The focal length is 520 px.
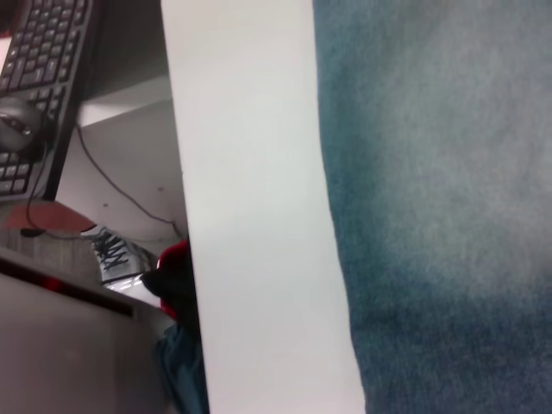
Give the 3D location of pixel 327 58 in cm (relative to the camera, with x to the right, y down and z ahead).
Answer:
(2.5, -8.2, 28.5)

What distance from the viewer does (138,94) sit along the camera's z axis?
0.622 metres

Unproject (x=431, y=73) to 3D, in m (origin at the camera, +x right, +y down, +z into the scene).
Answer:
(0.074, -0.067, 0.261)

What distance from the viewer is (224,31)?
328mm

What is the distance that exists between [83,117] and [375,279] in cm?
51.7

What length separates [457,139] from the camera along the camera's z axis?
244 mm

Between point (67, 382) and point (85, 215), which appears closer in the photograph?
point (67, 382)

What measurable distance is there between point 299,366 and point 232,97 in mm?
158

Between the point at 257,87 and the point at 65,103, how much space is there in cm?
41.4

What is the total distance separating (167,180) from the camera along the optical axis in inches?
30.22

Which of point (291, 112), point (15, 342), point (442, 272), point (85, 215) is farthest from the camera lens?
point (85, 215)

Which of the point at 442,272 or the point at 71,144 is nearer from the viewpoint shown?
the point at 442,272

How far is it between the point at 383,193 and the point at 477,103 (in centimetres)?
6.1

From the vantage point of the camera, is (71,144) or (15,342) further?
(71,144)

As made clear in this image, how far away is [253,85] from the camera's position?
11.98 inches

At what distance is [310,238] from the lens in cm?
25.6

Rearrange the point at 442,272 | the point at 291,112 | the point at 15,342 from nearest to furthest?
1. the point at 442,272
2. the point at 291,112
3. the point at 15,342

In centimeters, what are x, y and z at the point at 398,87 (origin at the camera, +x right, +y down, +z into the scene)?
(5.9, -6.1, 26.4)

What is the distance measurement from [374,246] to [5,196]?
1.666 feet

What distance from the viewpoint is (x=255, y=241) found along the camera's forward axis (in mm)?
267

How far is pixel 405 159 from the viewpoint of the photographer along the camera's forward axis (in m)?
0.249

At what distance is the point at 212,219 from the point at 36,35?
56.2cm

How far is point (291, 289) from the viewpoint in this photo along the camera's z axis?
0.822 feet
